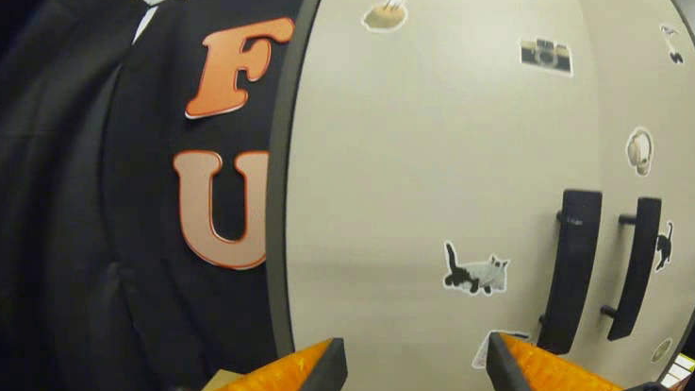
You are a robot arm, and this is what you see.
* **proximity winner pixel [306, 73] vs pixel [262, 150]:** Pixel [306, 73].
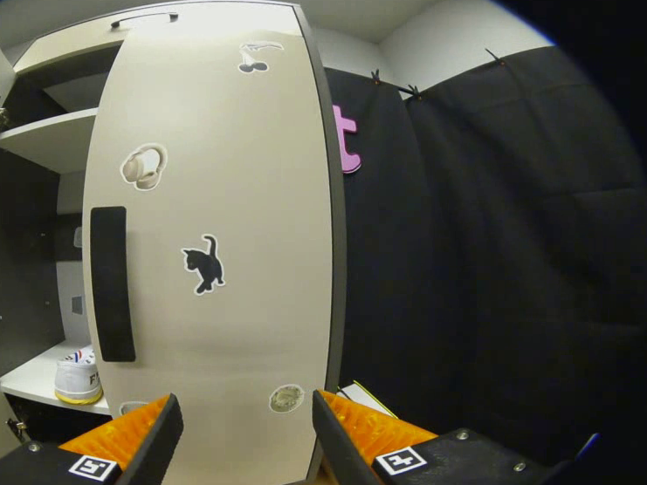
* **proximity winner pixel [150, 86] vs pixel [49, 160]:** Pixel [150, 86].
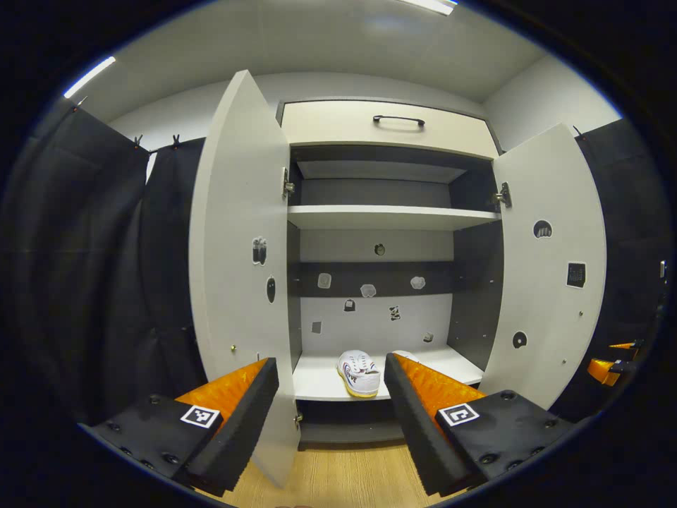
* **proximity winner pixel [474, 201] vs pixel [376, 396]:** Pixel [376, 396].
